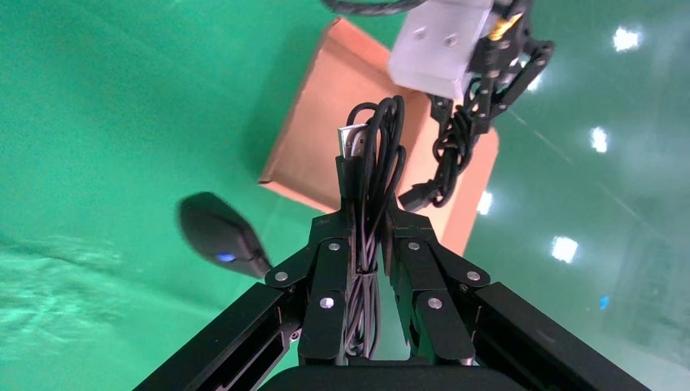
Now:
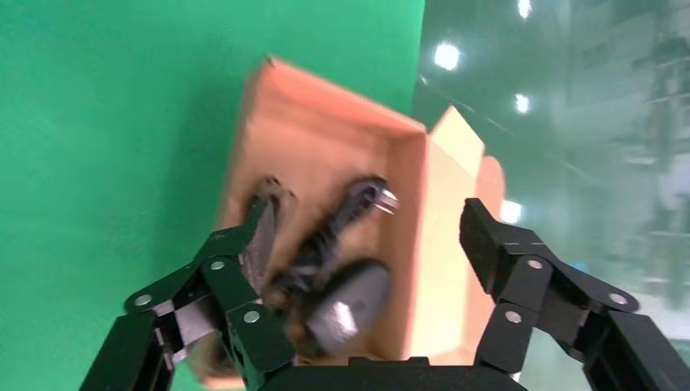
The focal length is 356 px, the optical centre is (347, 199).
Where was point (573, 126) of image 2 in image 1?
[646, 174]
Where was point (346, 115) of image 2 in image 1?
[388, 69]
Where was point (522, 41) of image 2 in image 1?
[610, 77]
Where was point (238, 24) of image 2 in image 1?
out of view
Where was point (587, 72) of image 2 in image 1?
[681, 124]
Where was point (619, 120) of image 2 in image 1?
out of view
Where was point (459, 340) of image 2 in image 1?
hidden
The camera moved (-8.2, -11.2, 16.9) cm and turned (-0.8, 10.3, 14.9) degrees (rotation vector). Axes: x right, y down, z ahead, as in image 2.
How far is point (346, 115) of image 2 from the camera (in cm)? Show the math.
Same point in image 1: (388, 69)
Lens distortion: small
With the camera's turn undone = (388, 69) rotated by (0.8, -10.3, -14.9) degrees = (289, 65)
Disparity in x = 289 - 346 = -57 px
Pixels from centre = 289 - 347 = -58 px
Depth = (focal length * move right - pixels from centre * move ahead) / disparity = (356 * (-8.2) - (-58) * 16.9) / (-57) = (-2919.2 - (-980.2)) / (-57) = -1939 / (-57) = 34.0 cm
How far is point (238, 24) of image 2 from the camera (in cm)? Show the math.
Same point in image 1: out of view, so can't triangulate
Estimated depth ~ 30.0 cm
